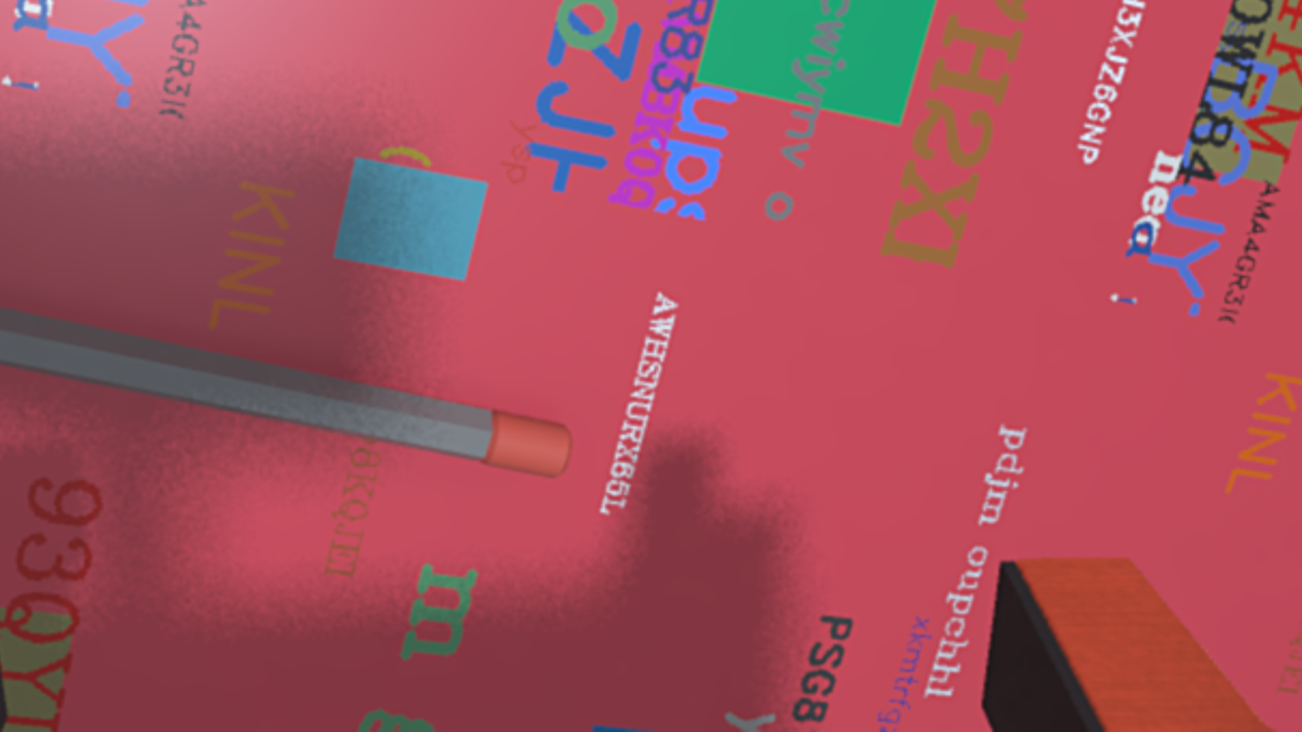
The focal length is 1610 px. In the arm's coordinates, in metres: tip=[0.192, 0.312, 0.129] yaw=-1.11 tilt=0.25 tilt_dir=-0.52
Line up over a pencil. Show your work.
Pencil: at (117, 360)
Going straight down, the gripper lands at: (333, 260)
Gap right in the picture ~ -0.032 m
Gap up in the picture ~ -0.011 m
Picture right, in the arm's axes = (cos(yaw), sin(yaw)) = (cos(-1.11), sin(-1.11)) = (0.445, -0.896)
Picture up, in the arm's axes = (-sin(yaw), cos(yaw)) = (0.896, 0.445)
Move = gap right * picture right + gap up * picture up = -0.032 * (0.445, -0.896) + (-0.011) * (0.896, 0.445) = (-0.024, 0.024) m
Goal = tip + move = (0.192, 0.312) + (-0.024, 0.024) = (0.168, 0.336) m
Distance to move = sqrt((-0.024)**2 + 0.024**2) = 0.034 m
Lined up to begin with (within 0.02 m)? 0.034 >= 0.02, so no
